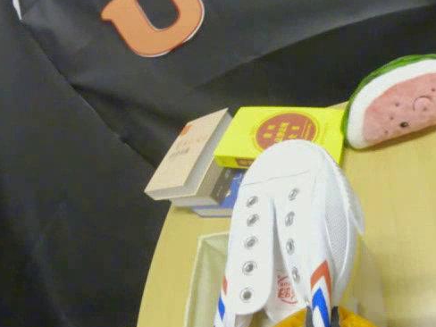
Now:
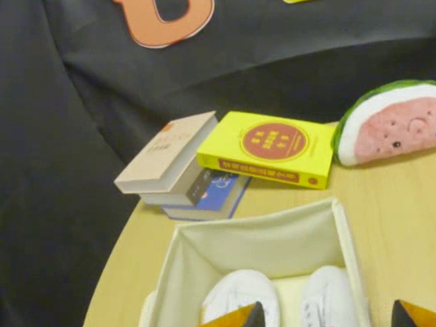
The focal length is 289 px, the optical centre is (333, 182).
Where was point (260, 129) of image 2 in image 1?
[271, 123]
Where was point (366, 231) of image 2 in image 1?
[380, 217]
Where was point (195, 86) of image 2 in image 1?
[205, 85]
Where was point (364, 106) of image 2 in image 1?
[367, 90]
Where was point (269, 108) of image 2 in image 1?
[279, 98]
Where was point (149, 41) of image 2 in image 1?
[149, 50]
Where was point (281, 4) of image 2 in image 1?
out of view
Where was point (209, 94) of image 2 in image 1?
[220, 91]
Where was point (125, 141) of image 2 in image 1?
[151, 146]
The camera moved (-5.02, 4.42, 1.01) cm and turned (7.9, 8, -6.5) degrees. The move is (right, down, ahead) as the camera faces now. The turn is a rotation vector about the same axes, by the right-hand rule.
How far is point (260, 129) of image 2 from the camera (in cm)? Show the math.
Same point in image 1: (271, 123)
Lens distortion: too large to triangulate
Estimated depth ≈ 57.8 cm
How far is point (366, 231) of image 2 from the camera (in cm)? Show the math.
Same point in image 1: (380, 217)
Lens distortion: too large to triangulate
Estimated depth ≈ 43.5 cm
